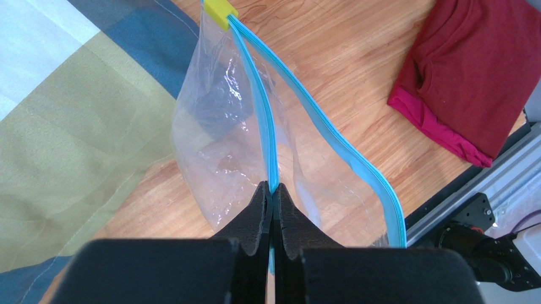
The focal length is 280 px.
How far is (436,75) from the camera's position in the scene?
1.241ft

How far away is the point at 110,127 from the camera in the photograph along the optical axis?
0.21m

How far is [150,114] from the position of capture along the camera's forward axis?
22.5 cm

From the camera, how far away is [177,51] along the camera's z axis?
9.29 inches

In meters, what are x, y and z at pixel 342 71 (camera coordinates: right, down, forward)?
(0.095, -0.115, 0.378)

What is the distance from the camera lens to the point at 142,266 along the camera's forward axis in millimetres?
31

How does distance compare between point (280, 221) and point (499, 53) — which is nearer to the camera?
point (280, 221)

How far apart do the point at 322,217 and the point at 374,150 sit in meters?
0.13

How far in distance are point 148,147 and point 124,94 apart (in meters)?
0.05

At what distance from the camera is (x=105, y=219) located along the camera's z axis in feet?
0.96

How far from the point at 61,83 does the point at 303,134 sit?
26.3 cm

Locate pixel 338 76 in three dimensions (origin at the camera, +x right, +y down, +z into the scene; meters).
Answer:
(0.089, -0.108, 0.378)

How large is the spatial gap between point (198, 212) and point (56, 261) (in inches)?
5.78

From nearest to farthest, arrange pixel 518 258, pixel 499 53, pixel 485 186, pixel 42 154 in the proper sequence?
pixel 42 154, pixel 518 258, pixel 499 53, pixel 485 186

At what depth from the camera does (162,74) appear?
0.22 meters

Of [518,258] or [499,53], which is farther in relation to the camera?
[499,53]

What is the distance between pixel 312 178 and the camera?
0.39 metres
